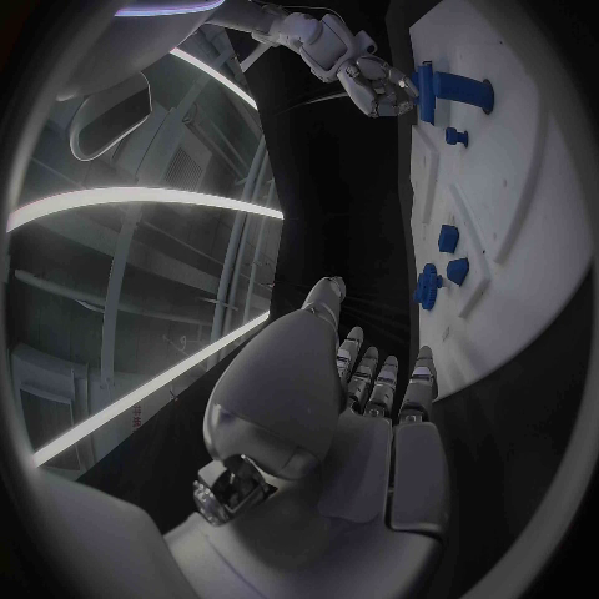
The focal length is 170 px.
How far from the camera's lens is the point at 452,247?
11.7cm

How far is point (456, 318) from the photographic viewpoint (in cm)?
12.0

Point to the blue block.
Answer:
(459,91)

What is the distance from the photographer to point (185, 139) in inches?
68.39

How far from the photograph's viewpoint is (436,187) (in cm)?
16.6

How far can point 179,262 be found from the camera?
6.470 ft

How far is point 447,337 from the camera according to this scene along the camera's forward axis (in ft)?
0.45

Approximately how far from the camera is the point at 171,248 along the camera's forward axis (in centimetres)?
183.9
